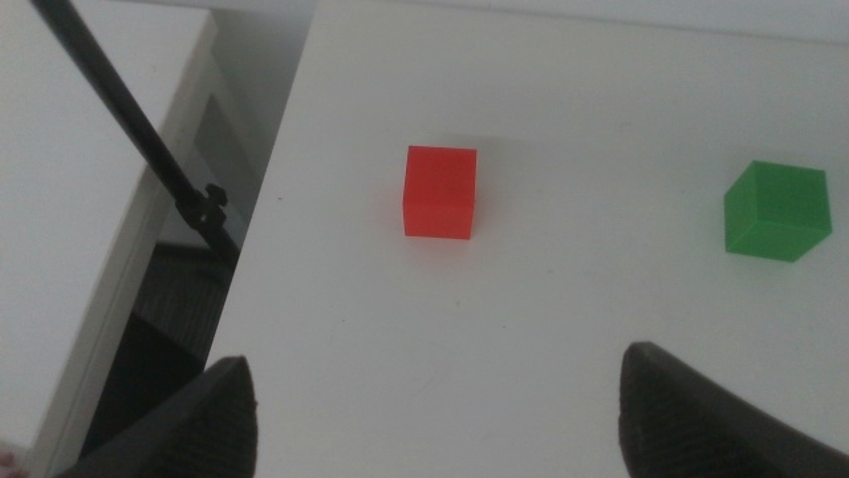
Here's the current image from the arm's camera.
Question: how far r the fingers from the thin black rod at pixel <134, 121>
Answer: The distance from the fingertips to the thin black rod at pixel <134, 121> is 37.0 cm.

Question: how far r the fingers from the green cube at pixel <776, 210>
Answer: The distance from the fingertips to the green cube at pixel <776, 210> is 37.5 cm.

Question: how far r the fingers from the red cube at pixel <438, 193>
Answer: The distance from the fingertips to the red cube at pixel <438, 193> is 30.1 cm.

